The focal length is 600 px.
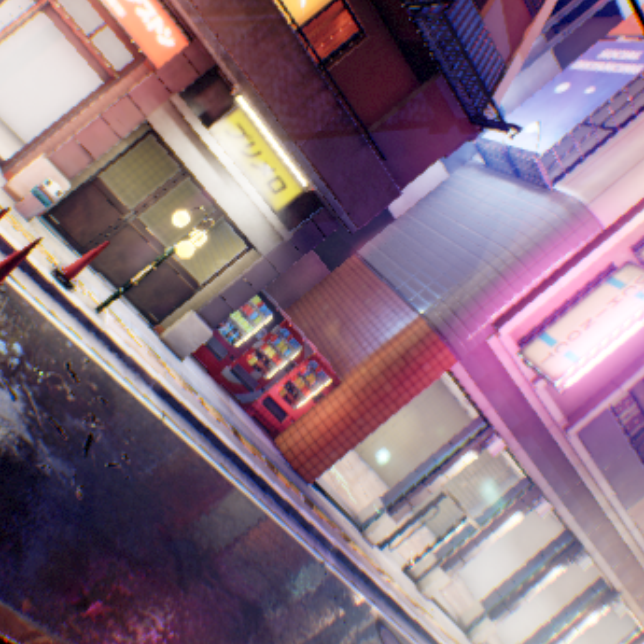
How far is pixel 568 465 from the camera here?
56.5 feet

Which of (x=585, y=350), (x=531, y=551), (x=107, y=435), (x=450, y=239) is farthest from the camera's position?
(x=531, y=551)

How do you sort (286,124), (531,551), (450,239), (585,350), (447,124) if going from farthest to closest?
(531,551)
(450,239)
(585,350)
(447,124)
(286,124)

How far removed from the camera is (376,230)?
1813 centimetres

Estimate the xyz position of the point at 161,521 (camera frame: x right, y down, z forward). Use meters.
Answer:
(-2.00, 2.39, 7.76)

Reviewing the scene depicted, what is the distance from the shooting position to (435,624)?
16460 millimetres

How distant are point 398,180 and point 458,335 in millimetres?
4543

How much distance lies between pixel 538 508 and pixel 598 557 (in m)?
3.82

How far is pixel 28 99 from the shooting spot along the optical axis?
12.1m

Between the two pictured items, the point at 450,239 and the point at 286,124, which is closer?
the point at 286,124

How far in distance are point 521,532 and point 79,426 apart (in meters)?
23.0

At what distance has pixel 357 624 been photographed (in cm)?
1183

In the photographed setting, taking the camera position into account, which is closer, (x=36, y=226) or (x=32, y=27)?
(x=36, y=226)

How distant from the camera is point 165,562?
723 cm

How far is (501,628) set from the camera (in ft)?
80.8

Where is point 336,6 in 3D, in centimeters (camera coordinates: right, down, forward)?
(29, -608, 1071)

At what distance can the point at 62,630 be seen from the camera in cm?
518

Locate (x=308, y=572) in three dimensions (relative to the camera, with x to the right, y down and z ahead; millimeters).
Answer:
(-268, 4280, 11358)

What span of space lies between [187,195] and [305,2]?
17.1ft

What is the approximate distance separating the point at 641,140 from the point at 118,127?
11.9 meters

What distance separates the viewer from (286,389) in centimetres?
1417

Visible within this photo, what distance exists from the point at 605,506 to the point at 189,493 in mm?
13775

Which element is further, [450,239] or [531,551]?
[531,551]
